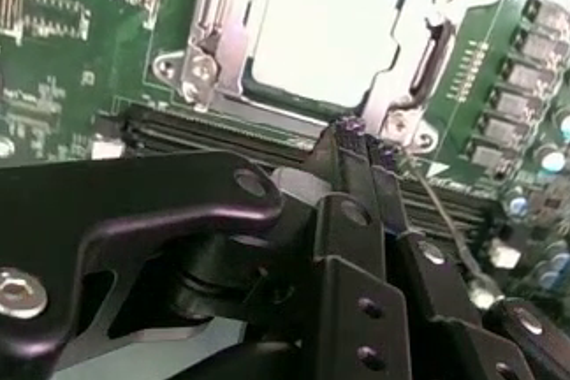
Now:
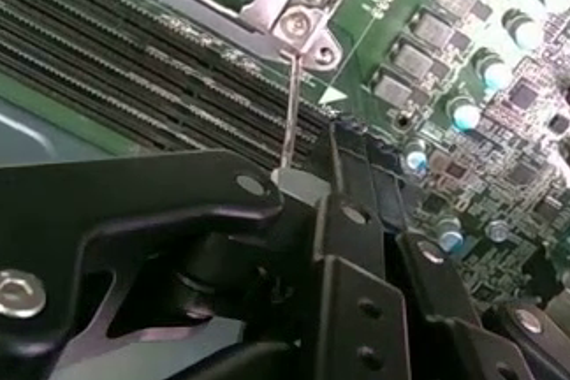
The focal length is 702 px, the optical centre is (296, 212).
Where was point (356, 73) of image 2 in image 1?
[452, 146]
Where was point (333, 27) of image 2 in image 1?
[427, 118]
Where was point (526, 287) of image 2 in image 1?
out of view
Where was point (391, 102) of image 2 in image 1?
[487, 165]
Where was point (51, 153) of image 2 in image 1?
hidden
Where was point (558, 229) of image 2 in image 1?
out of view
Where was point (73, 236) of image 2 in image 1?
on the gripper
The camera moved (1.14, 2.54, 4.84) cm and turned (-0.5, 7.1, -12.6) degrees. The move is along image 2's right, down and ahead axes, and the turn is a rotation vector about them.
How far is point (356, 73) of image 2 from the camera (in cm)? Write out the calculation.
In image 1: (452, 146)
Lens distortion: small
Without the rotation = (452, 146) rotated by (0.5, -7.1, 12.6) degrees = (374, 167)
Shift in y = 167 - 73 = 94 px
Pixels from centre = 167 - 212 = -45 px
Depth = (focal length * move down - pixels from centre * move ahead) / shift = (702 * 2.54 - (-45) * 4.84) / 94 = (1783.08 - (-217.8)) / 94 = 2000.88 / 94 = 21.3 cm
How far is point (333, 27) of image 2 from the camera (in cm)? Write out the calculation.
In image 1: (427, 118)
Lens distortion: small
Without the rotation = (427, 118) rotated by (0.5, -7.1, 12.6) degrees = (357, 134)
Shift in y = 134 - 27 = 107 px
Pixels from centre = 134 - 212 = -78 px
Depth = (focal length * move down - pixels from centre * move ahead) / shift = (702 * 2.54 - (-78) * 4.84) / 107 = (1783.08 - (-377.52)) / 107 = 2160.6 / 107 = 20.2 cm
